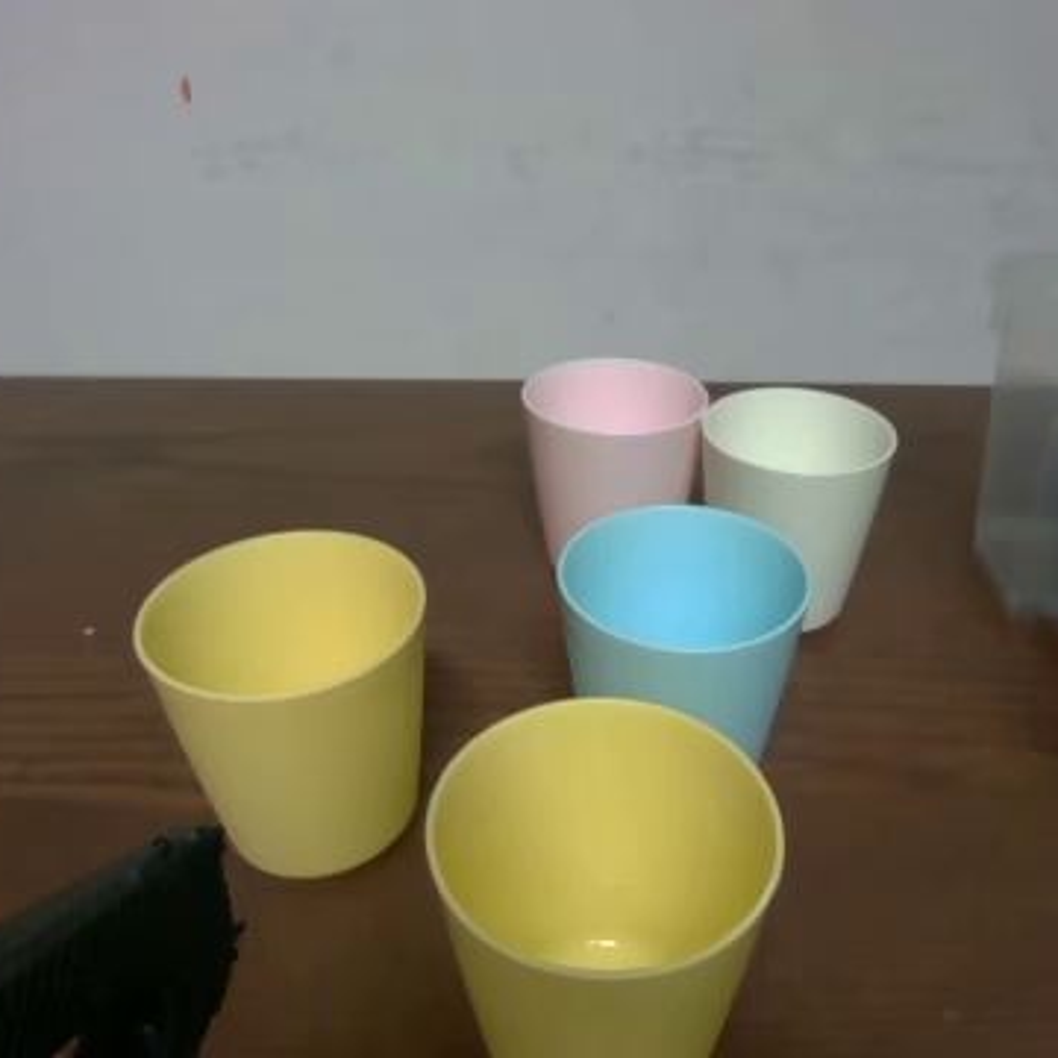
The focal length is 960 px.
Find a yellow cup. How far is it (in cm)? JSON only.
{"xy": [280, 642], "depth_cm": 29.4}
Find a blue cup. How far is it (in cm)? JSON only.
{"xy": [683, 583], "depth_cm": 32.2}
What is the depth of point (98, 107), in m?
0.50
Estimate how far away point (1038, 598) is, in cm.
41.2
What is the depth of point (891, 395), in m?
0.61
